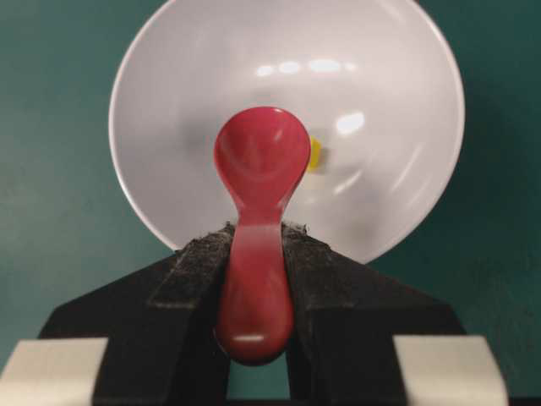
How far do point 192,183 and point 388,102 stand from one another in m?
0.10

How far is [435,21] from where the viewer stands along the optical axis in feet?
1.01

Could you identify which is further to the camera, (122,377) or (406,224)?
(406,224)

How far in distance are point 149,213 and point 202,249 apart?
10.6 cm

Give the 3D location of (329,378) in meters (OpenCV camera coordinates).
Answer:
(0.009, 0.025, 0.082)

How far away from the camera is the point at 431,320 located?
3.38 inches

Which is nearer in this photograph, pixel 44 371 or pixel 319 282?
pixel 44 371

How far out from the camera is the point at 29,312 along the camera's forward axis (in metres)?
0.28

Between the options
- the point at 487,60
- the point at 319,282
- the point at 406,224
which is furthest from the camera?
the point at 487,60

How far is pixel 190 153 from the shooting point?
266mm

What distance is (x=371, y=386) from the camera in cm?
7.7

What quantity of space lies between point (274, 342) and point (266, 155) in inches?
3.49

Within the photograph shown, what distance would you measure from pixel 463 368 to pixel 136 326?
4.9 centimetres

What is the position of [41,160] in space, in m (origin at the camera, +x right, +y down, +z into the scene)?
(-0.125, -0.028, 0.306)

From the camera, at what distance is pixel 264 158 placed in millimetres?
182

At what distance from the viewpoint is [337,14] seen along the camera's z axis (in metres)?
0.27

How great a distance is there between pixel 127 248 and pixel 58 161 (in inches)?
2.56

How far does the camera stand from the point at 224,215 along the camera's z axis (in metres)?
0.26

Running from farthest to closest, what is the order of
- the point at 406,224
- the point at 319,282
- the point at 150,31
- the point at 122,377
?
the point at 150,31 > the point at 406,224 > the point at 319,282 > the point at 122,377

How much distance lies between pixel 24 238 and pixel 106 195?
5.0cm

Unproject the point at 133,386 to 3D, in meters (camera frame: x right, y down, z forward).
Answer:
(-0.019, 0.025, 0.077)

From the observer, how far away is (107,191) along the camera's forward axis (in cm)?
29.8

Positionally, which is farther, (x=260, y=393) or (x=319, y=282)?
(x=260, y=393)
